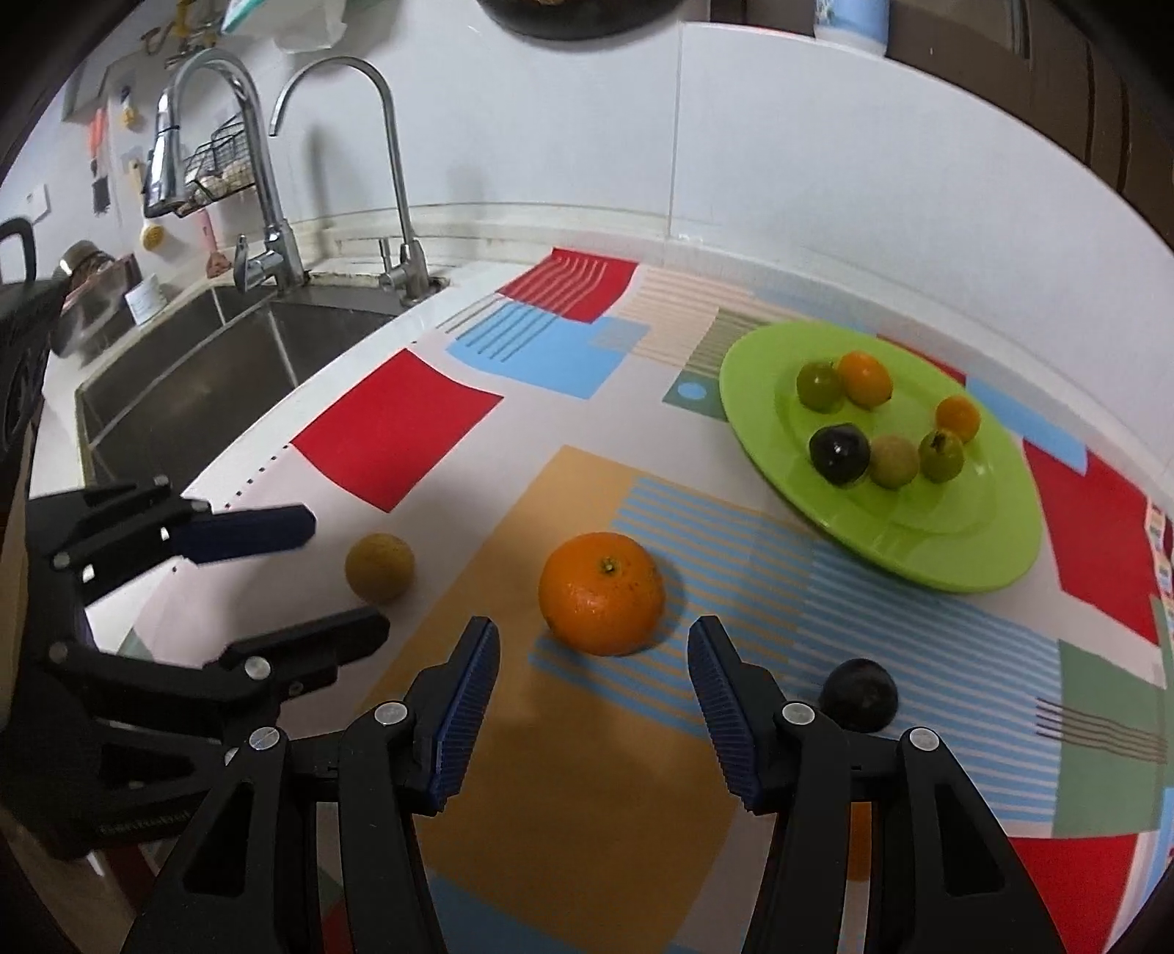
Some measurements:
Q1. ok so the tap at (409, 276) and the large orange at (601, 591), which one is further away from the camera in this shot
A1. The tap is the farther one.

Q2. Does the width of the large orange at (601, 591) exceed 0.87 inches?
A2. Yes.

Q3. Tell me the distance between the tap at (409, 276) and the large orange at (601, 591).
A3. Estimated: 14.7 inches.

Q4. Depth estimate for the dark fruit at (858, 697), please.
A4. 4.5 inches or so.

